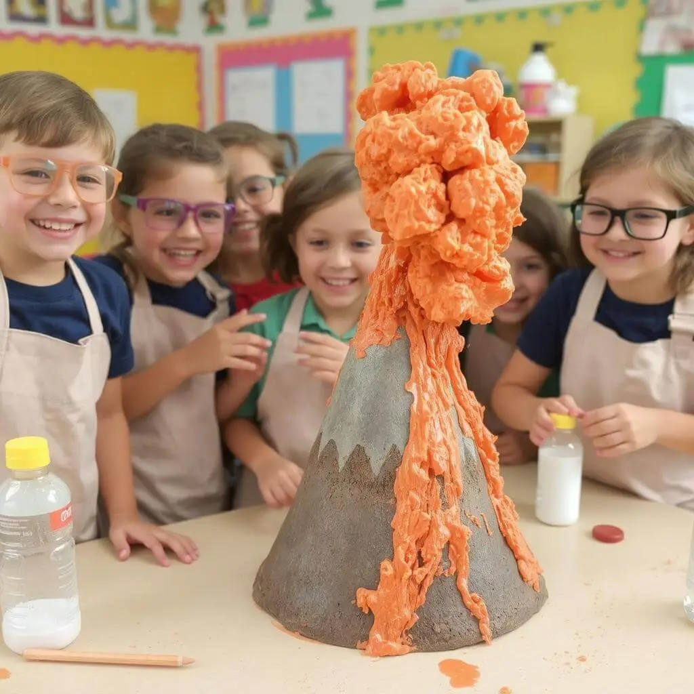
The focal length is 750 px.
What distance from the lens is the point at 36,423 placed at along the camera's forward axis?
1.13 meters

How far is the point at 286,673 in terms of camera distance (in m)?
0.81

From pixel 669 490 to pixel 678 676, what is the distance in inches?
25.1

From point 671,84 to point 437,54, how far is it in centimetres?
104

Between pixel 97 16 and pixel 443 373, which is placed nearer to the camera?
pixel 443 373

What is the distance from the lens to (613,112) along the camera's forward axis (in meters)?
2.97

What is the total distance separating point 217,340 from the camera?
131 centimetres

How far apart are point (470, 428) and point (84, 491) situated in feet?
2.20

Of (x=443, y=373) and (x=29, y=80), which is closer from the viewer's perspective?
(x=443, y=373)

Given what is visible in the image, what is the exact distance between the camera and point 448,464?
33.4 inches

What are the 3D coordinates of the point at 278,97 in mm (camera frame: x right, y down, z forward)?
(-367, -1328, 3992)

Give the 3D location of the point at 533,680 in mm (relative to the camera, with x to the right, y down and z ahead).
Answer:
(201, 360, 809)

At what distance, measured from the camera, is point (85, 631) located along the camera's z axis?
0.90 meters

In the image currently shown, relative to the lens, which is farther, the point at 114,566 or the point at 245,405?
the point at 245,405

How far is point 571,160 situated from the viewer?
2963 millimetres

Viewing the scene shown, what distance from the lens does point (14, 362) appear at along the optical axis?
1.09 m

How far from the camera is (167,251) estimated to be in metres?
1.42

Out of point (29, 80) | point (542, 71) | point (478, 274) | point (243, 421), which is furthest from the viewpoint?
point (542, 71)

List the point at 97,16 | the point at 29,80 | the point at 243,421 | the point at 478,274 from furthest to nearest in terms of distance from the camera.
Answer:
the point at 97,16
the point at 243,421
the point at 29,80
the point at 478,274

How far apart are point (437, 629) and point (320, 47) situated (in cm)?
343

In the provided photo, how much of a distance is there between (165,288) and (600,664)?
3.35 feet

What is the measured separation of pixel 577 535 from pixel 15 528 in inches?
31.9

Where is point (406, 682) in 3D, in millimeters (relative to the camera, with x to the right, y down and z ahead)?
(63, 358, 798)
